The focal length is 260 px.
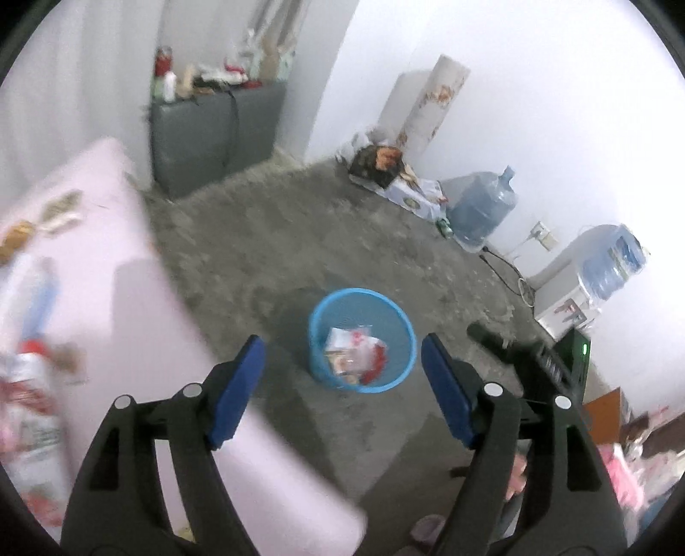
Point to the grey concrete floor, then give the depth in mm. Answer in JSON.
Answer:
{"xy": [266, 240], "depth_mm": 919}

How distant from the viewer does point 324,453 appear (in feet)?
1.88

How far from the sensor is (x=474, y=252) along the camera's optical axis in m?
1.32

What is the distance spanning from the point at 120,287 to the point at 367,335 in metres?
0.62

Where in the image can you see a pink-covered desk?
(107, 265)

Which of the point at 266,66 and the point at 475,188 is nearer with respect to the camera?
the point at 266,66

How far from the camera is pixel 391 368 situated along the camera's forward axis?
617mm

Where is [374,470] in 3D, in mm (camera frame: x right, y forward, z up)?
(87, 573, -543)

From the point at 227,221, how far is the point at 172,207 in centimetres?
25.4

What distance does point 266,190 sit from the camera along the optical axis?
1.07 metres

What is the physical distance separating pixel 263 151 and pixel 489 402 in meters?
1.29

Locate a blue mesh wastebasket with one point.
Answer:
[405, 338]

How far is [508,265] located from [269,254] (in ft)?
4.47

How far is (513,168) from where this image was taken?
104.0 cm

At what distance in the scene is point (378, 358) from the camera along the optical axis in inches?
26.76

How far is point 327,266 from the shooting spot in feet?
3.08

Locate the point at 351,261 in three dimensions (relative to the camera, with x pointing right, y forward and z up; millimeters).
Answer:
(33, 990, 42)

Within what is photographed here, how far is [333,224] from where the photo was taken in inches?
42.42

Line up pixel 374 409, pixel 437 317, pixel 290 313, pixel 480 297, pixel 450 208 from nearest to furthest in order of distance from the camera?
pixel 374 409 → pixel 290 313 → pixel 437 317 → pixel 480 297 → pixel 450 208

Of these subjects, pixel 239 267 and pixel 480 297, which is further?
pixel 480 297
